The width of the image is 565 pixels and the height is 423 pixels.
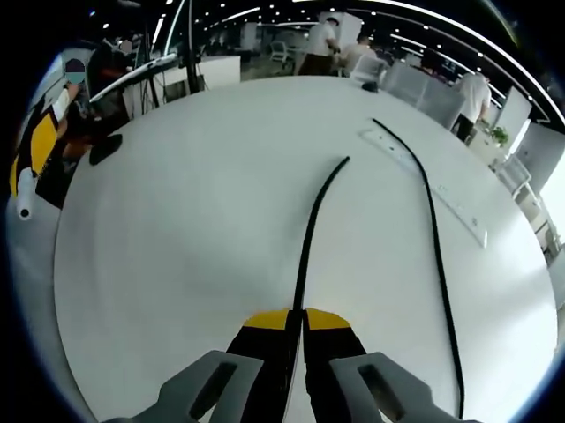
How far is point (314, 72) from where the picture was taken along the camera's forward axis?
104.04 inches

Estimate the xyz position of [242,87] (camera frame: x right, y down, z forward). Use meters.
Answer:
(-0.140, -0.380, 0.430)

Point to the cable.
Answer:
(305, 256)

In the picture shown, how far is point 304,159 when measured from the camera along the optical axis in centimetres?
23.3

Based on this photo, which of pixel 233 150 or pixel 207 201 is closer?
pixel 207 201

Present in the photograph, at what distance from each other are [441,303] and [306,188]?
0.640 feet

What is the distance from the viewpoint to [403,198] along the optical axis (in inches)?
8.26

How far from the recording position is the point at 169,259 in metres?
0.139

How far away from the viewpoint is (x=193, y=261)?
0.141 metres

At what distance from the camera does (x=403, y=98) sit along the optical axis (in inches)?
26.68

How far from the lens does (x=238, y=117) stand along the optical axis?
0.298 meters

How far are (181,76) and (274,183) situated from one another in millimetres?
1923

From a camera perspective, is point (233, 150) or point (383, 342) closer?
point (383, 342)

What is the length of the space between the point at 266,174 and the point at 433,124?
28.37 inches

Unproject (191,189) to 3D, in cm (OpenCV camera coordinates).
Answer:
(-11.2, -3.4, 18.8)

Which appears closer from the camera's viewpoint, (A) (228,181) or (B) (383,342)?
(B) (383,342)

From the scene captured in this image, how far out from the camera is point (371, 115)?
37.7cm

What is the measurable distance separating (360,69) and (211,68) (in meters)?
1.870
